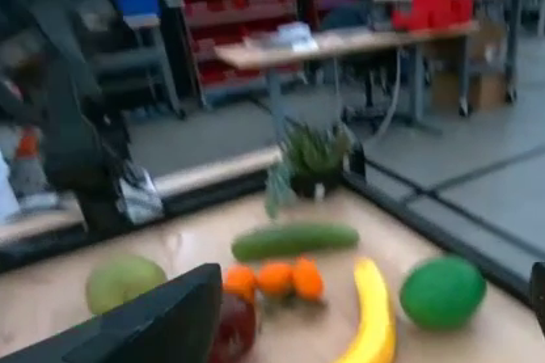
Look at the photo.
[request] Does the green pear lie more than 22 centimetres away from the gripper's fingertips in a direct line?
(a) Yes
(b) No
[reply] (a)
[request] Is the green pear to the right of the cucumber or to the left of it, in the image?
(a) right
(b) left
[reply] (b)
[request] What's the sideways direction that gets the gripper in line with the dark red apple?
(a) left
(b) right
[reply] (a)
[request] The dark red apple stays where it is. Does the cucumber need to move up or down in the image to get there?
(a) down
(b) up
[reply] (a)
